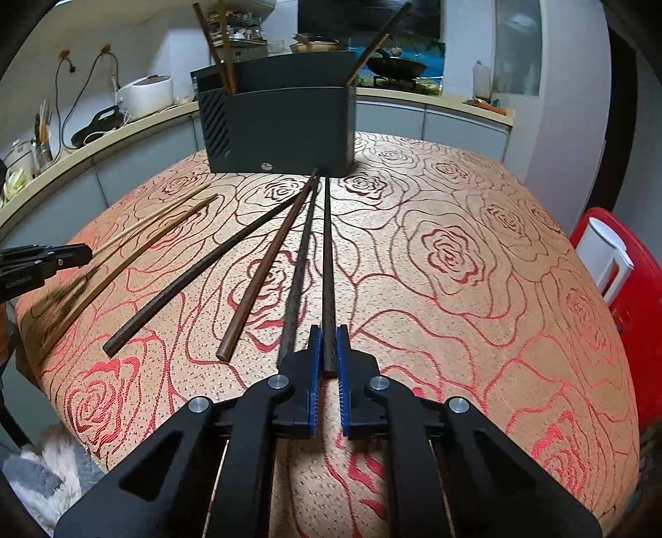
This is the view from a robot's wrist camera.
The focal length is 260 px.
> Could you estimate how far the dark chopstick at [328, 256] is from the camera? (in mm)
About 183 mm.
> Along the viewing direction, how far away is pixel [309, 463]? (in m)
About 0.084 m.
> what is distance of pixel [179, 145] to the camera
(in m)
About 0.724 m.
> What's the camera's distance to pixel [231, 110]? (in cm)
About 26.2 cm.
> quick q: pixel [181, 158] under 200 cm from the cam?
Yes.
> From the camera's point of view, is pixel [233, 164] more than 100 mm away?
Yes.
